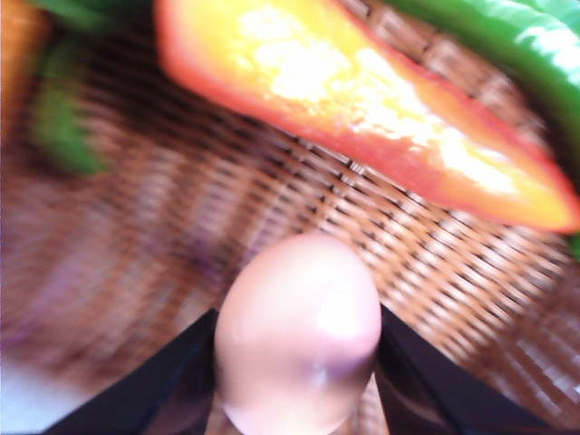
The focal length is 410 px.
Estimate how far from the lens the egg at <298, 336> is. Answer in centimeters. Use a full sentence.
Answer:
Relative to the camera, the egg at <298, 336> sits at a depth of 8.3 centimeters.
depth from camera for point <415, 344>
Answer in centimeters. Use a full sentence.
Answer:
Along the camera's viewing axis, point <415, 344> is 9.8 centimeters out.
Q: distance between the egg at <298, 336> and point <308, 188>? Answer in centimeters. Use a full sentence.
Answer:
The distance from the egg at <298, 336> to point <308, 188> is 7.8 centimeters.
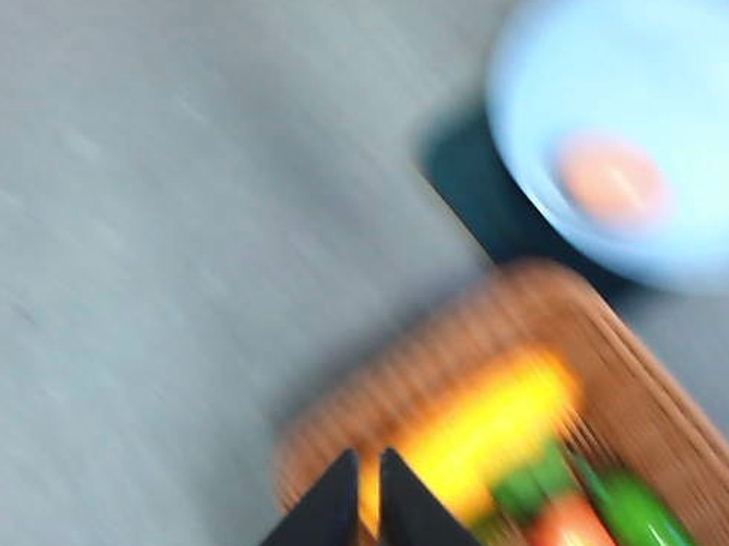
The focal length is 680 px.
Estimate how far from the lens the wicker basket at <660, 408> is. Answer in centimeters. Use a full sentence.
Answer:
Relative to the camera, the wicker basket at <660, 408> sits at a depth of 33.4 centimeters.
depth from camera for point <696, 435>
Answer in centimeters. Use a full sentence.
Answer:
Along the camera's viewing axis, point <696, 435> is 32.5 centimeters out.
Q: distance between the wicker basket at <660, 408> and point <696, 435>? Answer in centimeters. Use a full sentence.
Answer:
The distance from the wicker basket at <660, 408> to point <696, 435> is 2.0 centimeters.
